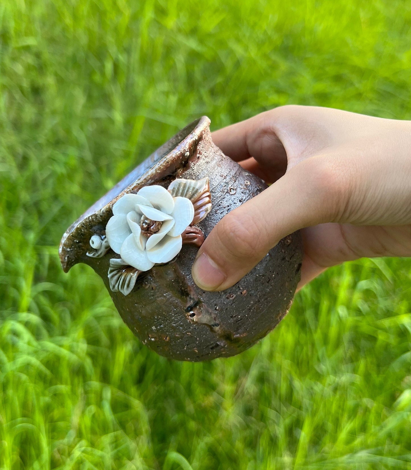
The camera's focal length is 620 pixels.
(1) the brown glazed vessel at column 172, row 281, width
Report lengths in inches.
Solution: It's about 3.4 in across.
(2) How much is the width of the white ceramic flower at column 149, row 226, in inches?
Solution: The white ceramic flower at column 149, row 226: about 1.3 in.
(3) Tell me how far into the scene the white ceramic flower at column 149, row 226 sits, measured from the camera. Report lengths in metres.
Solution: I'd say 0.230 m.
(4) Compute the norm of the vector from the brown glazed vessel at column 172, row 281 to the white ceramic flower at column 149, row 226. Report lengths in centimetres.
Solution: About 2.5 cm.
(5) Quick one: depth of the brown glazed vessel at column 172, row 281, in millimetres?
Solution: Roughly 240 mm from the viewpoint.
